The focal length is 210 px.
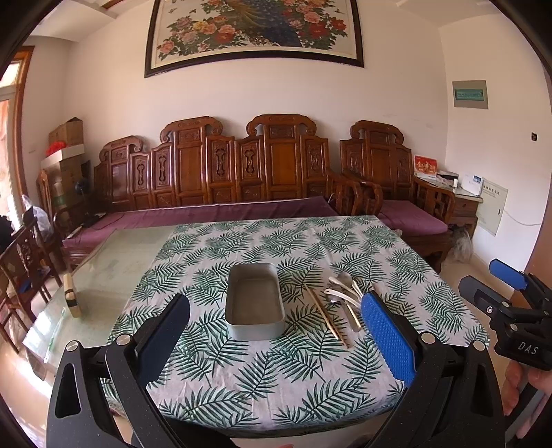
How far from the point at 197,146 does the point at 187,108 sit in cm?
34.9

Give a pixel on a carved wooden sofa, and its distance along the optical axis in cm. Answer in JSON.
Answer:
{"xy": [224, 179], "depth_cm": 150.1}

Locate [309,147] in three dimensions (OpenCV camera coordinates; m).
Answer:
(0.255, -0.652, 1.477)

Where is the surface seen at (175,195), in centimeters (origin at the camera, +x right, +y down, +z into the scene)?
(-78.0, -30.4, 150.3)

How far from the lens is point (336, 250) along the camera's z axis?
713 mm

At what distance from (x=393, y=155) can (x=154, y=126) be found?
6.543ft

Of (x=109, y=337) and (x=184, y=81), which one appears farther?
(x=184, y=81)

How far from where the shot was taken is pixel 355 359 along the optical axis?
0.34 metres

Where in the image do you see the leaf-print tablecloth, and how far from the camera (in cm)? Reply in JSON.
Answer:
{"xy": [276, 372], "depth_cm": 33.2}

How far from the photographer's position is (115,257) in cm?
66.7

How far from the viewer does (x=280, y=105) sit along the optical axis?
4.574 feet

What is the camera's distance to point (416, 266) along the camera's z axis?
59.9cm

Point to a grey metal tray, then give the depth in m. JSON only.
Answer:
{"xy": [254, 302], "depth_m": 0.503}

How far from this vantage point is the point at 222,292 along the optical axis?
1.748ft

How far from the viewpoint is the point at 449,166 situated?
1.54 metres

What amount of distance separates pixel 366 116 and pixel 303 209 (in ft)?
3.25

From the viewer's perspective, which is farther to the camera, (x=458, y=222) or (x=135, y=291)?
(x=458, y=222)

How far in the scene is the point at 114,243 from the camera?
2.521 ft

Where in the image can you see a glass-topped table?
(114, 262)

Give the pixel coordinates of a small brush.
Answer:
(71, 293)

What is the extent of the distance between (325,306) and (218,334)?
258 mm

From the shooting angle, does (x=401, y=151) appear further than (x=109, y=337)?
Yes
